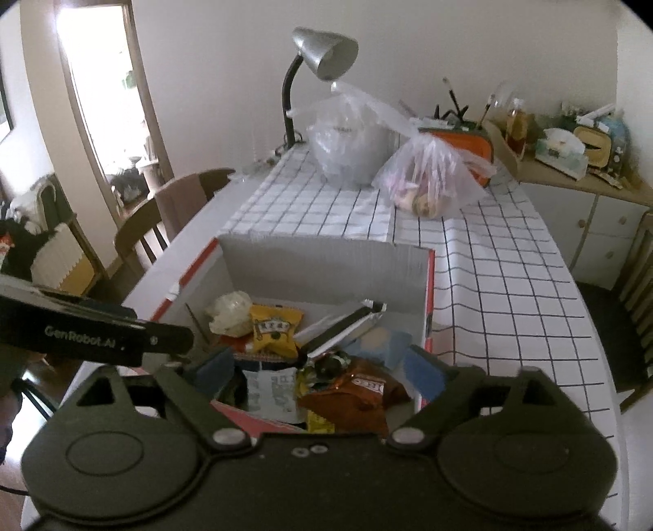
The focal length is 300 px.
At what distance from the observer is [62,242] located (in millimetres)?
1298

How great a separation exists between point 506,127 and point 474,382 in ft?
2.94

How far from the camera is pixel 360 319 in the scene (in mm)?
344

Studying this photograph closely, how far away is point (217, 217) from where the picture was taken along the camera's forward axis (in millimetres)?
659

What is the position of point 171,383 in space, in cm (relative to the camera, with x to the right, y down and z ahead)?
(-4.3, 3.0, 7.5)

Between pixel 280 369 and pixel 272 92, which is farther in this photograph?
pixel 272 92

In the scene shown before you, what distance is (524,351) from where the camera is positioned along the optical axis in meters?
0.31

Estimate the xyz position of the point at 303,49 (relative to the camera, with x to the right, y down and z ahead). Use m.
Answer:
(-0.043, -0.568, 0.597)

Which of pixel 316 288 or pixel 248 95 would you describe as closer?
pixel 316 288

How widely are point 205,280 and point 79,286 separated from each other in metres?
1.74

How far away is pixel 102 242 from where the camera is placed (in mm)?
1733

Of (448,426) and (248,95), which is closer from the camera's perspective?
(448,426)

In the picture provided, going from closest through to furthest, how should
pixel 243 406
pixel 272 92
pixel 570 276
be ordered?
1. pixel 243 406
2. pixel 570 276
3. pixel 272 92

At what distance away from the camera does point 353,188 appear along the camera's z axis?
0.68 metres

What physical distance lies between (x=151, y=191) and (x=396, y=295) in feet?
10.89

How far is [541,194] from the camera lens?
0.62m

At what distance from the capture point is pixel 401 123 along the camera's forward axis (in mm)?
481

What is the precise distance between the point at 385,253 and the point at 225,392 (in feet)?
0.76

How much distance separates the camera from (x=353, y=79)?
82.1cm

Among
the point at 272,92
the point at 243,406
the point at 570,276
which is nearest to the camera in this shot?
the point at 243,406

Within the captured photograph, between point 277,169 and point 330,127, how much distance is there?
0.22 metres

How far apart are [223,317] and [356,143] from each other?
0.47 metres

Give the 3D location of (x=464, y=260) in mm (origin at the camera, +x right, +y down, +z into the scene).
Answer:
(227, -28, 443)
